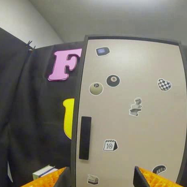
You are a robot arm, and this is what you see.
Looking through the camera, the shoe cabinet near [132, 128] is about 35.6 cm away.
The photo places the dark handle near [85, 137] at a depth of 35.7 cm.
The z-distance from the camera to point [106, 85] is 40.4 cm.
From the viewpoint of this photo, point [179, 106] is 34.7 cm away.
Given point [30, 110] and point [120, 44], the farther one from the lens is point [30, 110].
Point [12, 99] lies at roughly 97.6 cm from the camera.
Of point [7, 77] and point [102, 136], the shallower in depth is point [102, 136].
